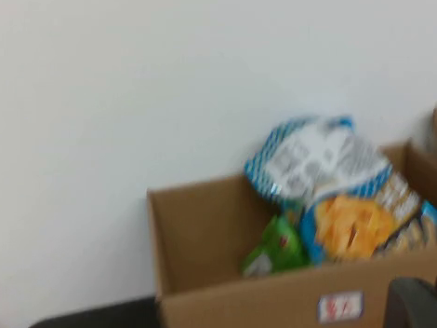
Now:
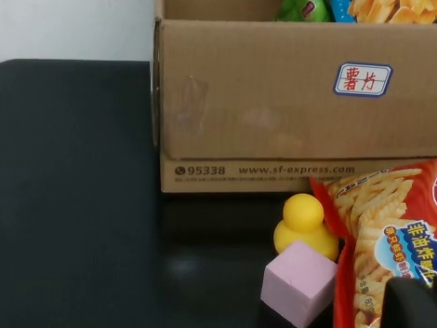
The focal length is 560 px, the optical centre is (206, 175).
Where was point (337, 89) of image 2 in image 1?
[321, 321]
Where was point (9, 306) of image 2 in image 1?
out of view
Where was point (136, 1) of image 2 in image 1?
[139, 251]
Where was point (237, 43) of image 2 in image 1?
[228, 304]
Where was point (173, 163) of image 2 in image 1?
out of view
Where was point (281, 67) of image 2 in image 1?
[269, 314]
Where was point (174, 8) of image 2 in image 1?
[173, 252]
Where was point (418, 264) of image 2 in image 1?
out of view
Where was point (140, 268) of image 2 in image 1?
out of view
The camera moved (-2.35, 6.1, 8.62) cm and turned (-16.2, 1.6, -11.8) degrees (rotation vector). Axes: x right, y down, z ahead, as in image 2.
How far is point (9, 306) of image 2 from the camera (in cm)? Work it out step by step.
Same point in image 1: out of view, so can't triangulate
Depth by eye ≈ 37.1 cm
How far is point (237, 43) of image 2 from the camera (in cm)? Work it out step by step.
Same point in image 1: (228, 304)
Lens distortion: small
With the camera's turn undone = (228, 304) rotated by (16.2, -1.6, 11.8) degrees = (202, 145)
Parallax in y = 145 - 43 = 102 px
Pixels from centre = 145 - 175 = -30 px
Depth = (focal length * move down - pixels from centre * move ahead) / parallax = (560 * 6.1 - (-30) * 8.62) / 102 = (3416 - (-258.6)) / 102 = 3674.6 / 102 = 36.0 cm
